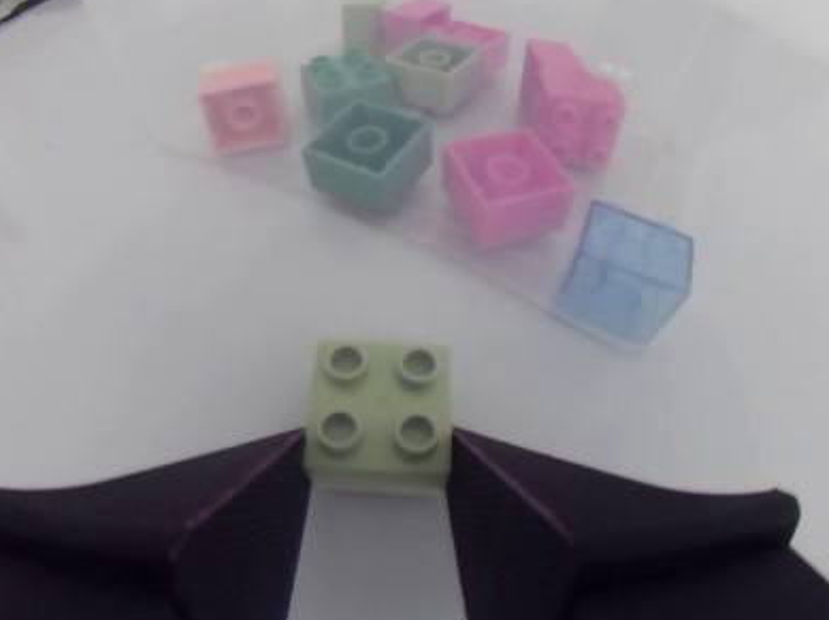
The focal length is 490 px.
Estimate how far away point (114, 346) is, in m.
0.140
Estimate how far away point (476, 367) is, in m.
0.131
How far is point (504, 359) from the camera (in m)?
0.132
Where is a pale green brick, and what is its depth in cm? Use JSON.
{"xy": [380, 405], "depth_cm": 10.2}
